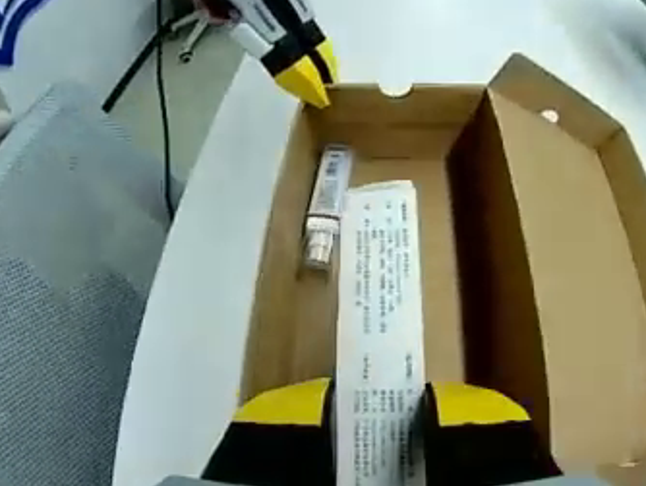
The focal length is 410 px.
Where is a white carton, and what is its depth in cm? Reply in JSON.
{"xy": [380, 328], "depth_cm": 12.1}
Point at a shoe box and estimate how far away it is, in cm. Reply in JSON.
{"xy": [573, 270], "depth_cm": 24.5}
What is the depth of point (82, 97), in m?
0.275
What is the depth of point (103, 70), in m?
1.626
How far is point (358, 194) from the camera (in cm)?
14.8
